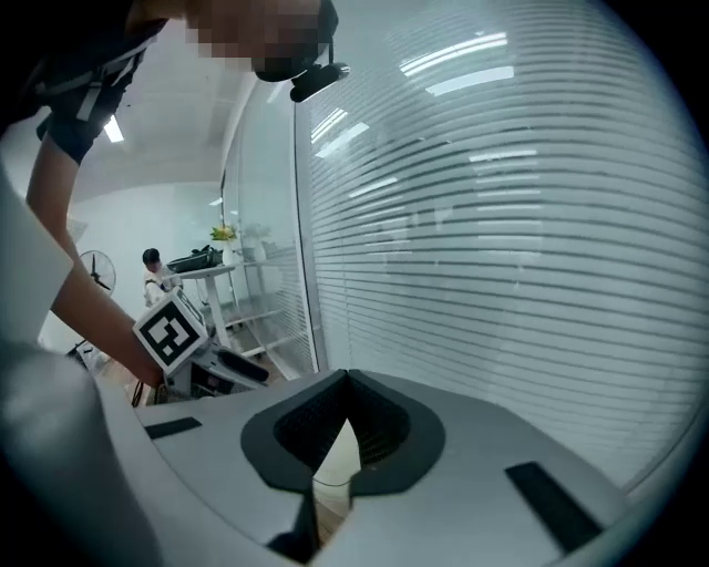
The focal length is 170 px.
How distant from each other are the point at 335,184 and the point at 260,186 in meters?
0.581

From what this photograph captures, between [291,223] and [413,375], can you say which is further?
[291,223]

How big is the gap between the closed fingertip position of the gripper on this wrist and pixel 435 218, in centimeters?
26.5

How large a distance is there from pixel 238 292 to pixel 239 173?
1.166 meters

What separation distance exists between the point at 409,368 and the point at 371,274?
238 mm

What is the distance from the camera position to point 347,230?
0.406 metres

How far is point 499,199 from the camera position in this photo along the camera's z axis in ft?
0.603

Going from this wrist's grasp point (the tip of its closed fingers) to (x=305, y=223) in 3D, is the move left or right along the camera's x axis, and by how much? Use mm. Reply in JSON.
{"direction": "left", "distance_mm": 150}

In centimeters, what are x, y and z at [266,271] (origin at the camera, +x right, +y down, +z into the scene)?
(-46.9, -6.1, 83.0)

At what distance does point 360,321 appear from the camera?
1.436 feet

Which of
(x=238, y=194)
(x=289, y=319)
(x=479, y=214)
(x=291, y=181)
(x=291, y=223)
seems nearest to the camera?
(x=479, y=214)

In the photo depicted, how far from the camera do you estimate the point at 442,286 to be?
0.907ft

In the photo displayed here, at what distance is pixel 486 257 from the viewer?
21.7 cm

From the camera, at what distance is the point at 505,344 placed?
0.697ft

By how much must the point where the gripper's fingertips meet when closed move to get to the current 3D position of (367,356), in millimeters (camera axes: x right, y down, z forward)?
(42, 151, 340)

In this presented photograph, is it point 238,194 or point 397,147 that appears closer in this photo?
point 397,147

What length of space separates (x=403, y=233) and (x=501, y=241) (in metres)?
0.168

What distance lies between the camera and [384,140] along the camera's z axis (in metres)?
0.277

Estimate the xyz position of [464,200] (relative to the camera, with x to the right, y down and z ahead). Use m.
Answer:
(0.171, -0.128, 0.219)

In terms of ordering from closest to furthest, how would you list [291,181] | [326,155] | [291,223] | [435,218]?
[435,218] < [326,155] < [291,181] < [291,223]

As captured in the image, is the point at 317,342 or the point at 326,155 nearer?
the point at 326,155

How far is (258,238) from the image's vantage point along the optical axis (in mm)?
838

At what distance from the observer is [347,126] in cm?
32.5

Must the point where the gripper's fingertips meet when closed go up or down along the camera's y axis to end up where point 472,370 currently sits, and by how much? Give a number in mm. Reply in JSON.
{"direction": "down", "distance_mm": 111}

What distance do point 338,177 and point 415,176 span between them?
0.211m

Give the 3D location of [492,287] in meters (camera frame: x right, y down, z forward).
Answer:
(0.215, 0.006, 0.219)

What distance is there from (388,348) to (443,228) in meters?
0.292
